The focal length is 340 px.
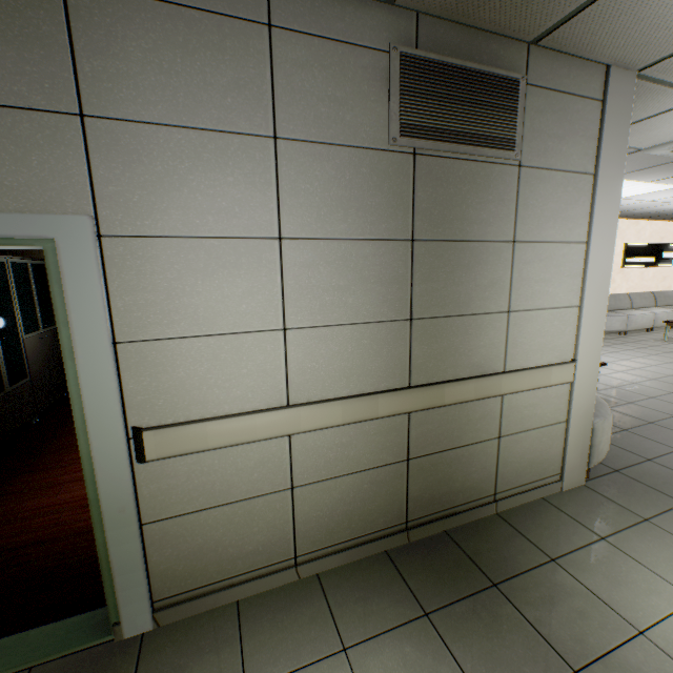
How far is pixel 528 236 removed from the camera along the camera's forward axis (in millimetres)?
2369

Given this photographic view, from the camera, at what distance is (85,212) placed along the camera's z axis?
147cm

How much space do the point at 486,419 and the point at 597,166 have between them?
2.02 metres

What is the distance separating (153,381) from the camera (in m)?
1.68

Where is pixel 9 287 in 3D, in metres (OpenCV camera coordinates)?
(-4.11, -0.62, 4.24)

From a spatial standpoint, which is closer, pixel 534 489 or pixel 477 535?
pixel 477 535

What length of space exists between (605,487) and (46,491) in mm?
5057

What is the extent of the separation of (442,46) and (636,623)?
3.39 metres

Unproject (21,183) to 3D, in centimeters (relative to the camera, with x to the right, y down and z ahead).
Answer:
(-130, -63, 138)

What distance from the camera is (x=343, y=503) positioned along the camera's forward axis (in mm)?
2201

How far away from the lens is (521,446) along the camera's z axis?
2.71 metres

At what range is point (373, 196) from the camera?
1.92 meters

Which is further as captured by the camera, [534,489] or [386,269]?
[534,489]

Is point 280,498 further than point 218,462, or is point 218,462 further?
point 280,498

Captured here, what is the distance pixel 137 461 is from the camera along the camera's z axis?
1688mm

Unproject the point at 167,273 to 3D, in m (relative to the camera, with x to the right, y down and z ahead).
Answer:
(-0.82, -0.30, 1.62)

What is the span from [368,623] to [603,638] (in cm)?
123

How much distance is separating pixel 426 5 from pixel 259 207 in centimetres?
139

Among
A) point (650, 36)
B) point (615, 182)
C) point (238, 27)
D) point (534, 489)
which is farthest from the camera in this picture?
point (534, 489)

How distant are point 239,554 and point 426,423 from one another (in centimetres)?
143

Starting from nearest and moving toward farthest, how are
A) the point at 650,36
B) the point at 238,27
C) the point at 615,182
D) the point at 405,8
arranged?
1. the point at 238,27
2. the point at 405,8
3. the point at 650,36
4. the point at 615,182

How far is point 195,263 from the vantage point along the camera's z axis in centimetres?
166

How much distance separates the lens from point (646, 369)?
20.8ft
